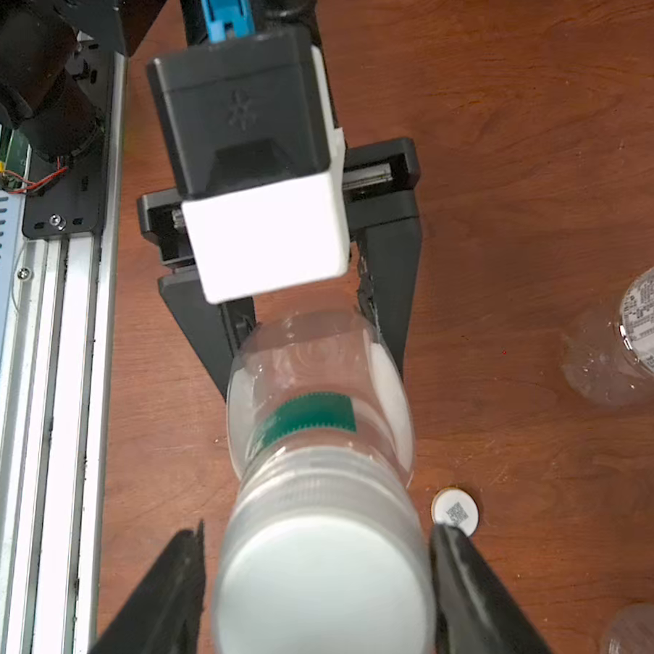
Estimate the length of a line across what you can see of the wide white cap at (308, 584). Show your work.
Actual size ~ 3.4 cm
Edge pixels: (216, 584), (430, 584)
Apparent size = 430 - 216 = 214 px
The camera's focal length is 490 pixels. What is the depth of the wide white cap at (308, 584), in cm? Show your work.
Distance from the camera = focal length * actual size / apparent size = 490 * 3.4 / 214 = 7.8 cm
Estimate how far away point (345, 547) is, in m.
0.076
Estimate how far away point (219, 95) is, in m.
0.085
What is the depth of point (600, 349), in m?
0.315
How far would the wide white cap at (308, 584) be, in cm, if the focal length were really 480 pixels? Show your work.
Distance from the camera = focal length * actual size / apparent size = 480 * 3.4 / 214 = 7.6 cm
